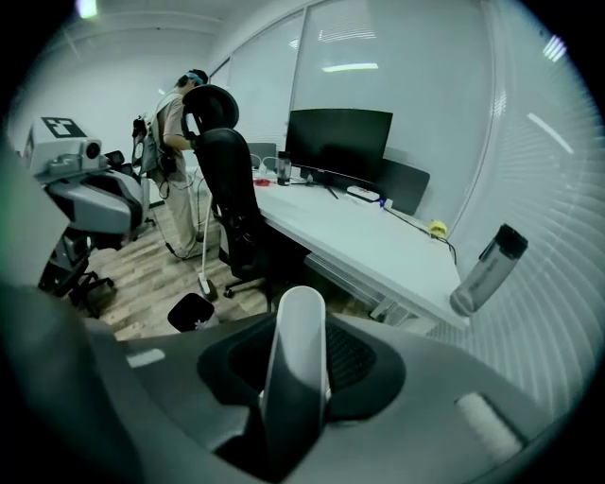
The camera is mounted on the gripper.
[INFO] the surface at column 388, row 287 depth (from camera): 0.286 meters.
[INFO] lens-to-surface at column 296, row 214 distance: 0.488 meters.
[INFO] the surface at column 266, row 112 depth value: 1.029 meters.
